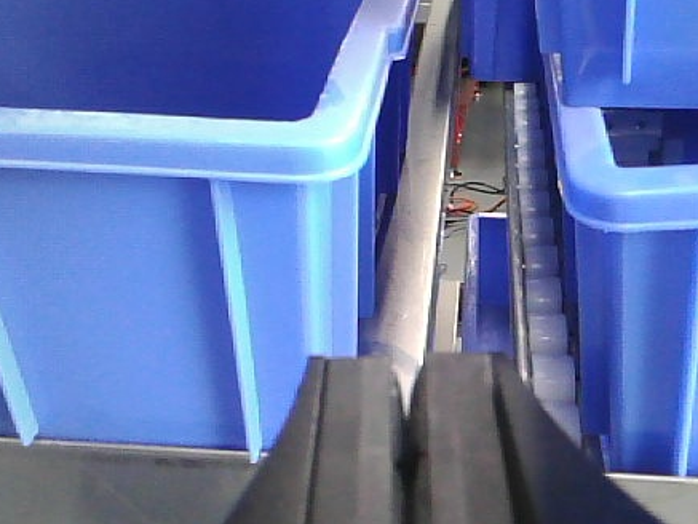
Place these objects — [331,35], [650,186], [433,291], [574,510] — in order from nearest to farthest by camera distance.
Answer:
[574,510]
[650,186]
[433,291]
[331,35]

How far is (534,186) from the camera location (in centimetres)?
59.7

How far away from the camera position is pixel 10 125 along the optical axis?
259 mm

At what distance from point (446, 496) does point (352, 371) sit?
2.6cm

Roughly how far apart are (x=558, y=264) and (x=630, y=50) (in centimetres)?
23.7

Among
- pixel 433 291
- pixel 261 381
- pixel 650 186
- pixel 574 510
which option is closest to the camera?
pixel 574 510

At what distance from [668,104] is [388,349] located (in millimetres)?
170

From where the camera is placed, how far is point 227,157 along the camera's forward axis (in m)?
0.249

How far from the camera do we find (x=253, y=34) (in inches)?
21.60

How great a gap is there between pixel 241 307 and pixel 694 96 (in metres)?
0.196

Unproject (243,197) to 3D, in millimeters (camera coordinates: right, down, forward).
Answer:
(-35, -22, 265)

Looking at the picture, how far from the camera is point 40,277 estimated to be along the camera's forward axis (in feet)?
0.993

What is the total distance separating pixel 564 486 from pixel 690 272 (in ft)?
0.728

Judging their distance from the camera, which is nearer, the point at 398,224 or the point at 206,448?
the point at 206,448

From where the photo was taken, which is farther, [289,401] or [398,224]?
[398,224]

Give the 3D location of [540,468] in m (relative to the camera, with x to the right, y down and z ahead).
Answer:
(0.020, 0.022, 0.084)

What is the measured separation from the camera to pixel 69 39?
1.898ft

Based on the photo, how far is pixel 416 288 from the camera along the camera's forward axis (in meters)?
0.423

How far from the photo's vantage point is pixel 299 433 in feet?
0.315

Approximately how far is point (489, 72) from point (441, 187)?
0.852ft

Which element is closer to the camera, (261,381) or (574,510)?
(574,510)

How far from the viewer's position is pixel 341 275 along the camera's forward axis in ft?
1.015

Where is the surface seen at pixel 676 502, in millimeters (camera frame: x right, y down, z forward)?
(137, 100, 334)
